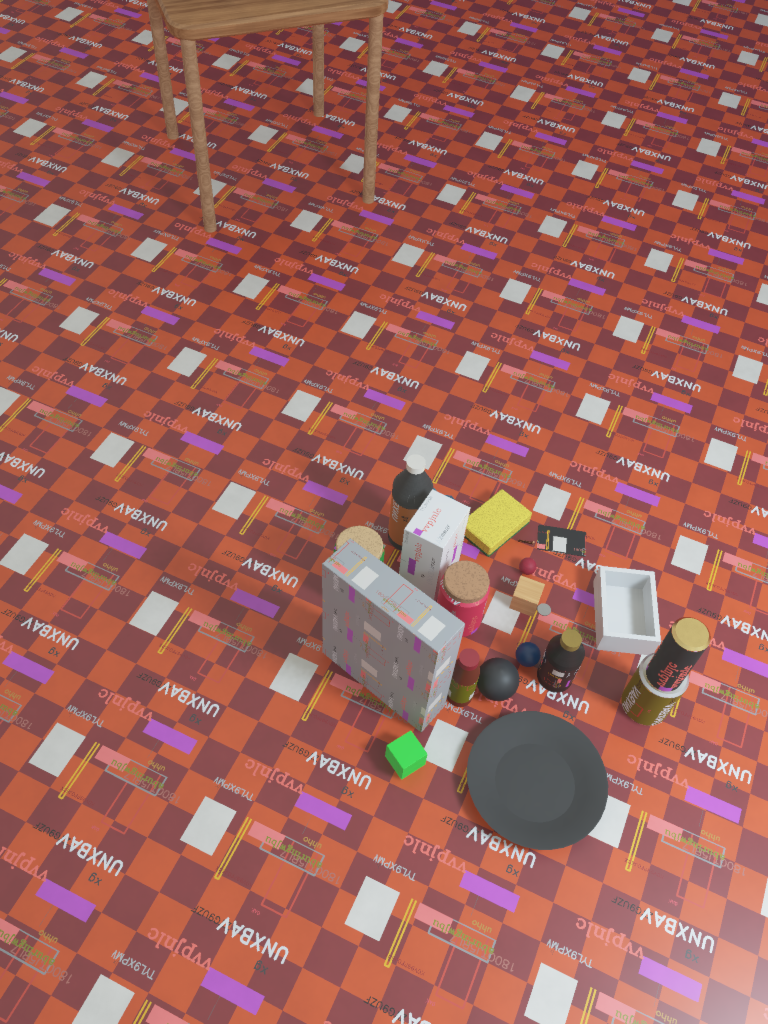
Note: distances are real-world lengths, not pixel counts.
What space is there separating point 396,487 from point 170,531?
411 mm

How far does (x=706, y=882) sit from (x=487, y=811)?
31.9 centimetres

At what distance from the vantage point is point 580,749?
1378 mm

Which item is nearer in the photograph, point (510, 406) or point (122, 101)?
point (510, 406)

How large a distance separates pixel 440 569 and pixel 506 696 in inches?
8.63

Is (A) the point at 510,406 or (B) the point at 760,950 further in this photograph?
(A) the point at 510,406

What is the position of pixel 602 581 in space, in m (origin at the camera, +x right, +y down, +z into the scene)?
(0.361, 0.115, 1.518)

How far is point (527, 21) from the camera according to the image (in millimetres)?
2723

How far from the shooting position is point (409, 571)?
1489 millimetres

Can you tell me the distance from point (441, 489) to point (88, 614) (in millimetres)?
647

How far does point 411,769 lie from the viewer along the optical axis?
1.343 metres

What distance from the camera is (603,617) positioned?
1478mm

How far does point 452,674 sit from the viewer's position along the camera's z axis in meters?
1.366

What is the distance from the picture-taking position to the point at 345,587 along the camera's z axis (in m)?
1.253

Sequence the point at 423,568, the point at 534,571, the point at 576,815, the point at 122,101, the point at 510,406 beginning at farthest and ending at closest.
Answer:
the point at 122,101 > the point at 510,406 > the point at 534,571 > the point at 423,568 > the point at 576,815

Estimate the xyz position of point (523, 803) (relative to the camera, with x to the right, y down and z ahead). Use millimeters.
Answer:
(203, 425, 1337)

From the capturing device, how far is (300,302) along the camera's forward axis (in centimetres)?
195.1
